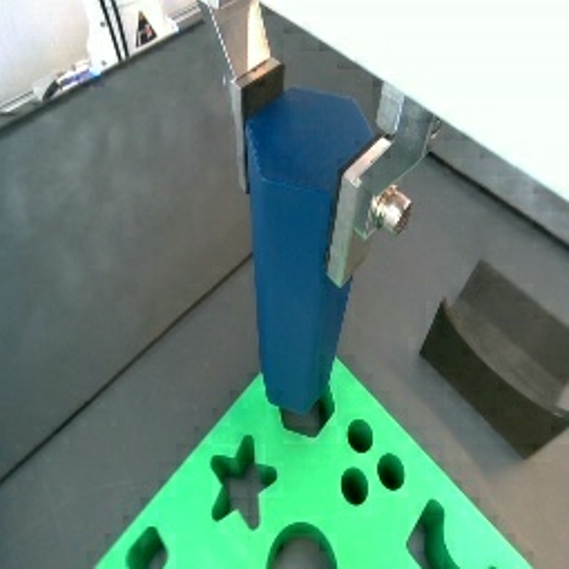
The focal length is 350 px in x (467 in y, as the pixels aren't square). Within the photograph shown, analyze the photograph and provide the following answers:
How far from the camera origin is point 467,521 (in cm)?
26.5

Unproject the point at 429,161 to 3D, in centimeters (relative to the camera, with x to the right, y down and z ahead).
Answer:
(22.0, -14.0, 53.3)

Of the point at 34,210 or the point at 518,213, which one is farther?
the point at 518,213

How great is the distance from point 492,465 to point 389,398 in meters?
0.101

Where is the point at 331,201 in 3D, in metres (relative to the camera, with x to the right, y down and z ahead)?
(0.016, -0.021, 0.120)

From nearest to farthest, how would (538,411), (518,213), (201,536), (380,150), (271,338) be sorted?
(380,150)
(271,338)
(201,536)
(538,411)
(518,213)

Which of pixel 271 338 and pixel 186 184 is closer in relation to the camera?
pixel 271 338

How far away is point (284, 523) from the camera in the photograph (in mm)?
268

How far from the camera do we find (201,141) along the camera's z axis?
415mm

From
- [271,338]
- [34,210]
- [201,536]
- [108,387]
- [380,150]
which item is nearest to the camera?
[380,150]

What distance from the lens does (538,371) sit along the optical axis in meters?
0.365

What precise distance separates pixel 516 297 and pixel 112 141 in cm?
45.2

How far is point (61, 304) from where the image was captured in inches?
13.84

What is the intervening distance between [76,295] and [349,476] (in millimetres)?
301

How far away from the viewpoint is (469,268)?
43.7cm

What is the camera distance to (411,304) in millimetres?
415

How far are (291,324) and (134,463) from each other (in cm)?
25.5

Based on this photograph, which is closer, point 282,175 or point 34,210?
point 282,175

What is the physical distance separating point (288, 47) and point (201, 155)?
167 mm

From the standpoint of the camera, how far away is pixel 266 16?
44.9 centimetres

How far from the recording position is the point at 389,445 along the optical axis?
11.51 inches

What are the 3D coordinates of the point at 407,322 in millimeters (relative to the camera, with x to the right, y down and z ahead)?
(141, 33, 404)

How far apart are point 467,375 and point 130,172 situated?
383 mm
